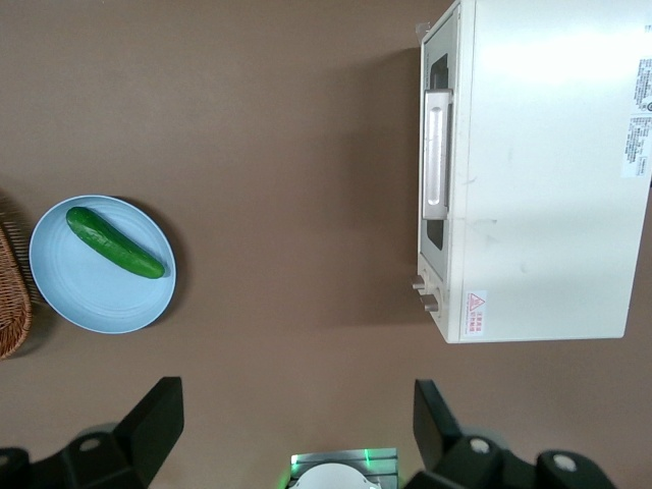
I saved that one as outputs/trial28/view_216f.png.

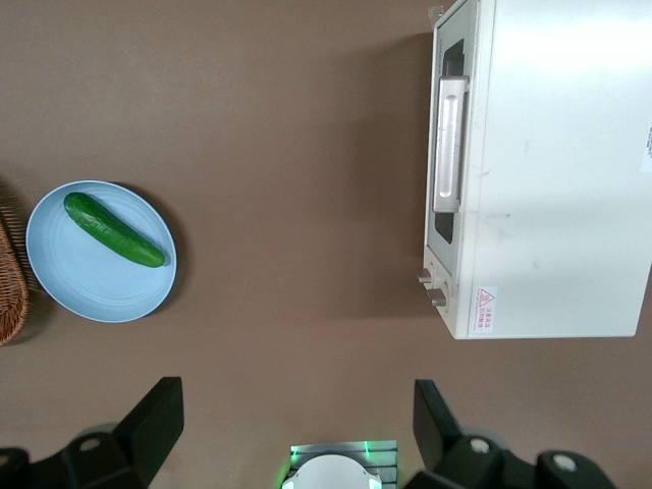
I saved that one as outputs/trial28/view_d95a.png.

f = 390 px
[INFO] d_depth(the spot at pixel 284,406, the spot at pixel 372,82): 0.146 m.
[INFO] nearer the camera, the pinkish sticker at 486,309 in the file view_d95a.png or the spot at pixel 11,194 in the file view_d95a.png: The pinkish sticker at 486,309 in the file view_d95a.png.
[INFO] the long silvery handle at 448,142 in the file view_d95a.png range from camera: 0.391 m.
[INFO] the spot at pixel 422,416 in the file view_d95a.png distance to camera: 0.124 m.
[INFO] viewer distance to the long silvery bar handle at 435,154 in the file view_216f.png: 0.408 m.
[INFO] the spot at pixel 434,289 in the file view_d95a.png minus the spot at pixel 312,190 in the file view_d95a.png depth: -0.105 m.
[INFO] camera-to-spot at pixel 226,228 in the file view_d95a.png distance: 0.608 m.
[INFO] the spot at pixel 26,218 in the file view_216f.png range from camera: 0.609 m.
